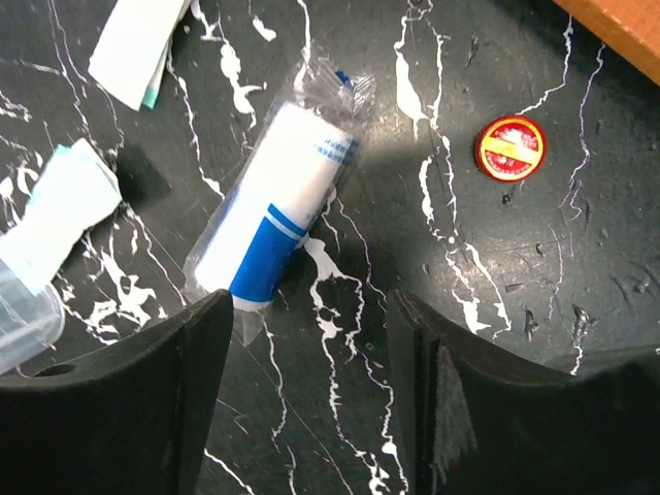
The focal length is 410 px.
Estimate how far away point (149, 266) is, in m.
0.194
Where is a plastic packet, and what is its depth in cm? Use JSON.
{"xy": [315, 124], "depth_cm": 14.5}
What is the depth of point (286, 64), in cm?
16.7
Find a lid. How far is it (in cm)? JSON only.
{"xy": [512, 146], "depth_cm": 15.7}
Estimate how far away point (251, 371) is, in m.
0.200
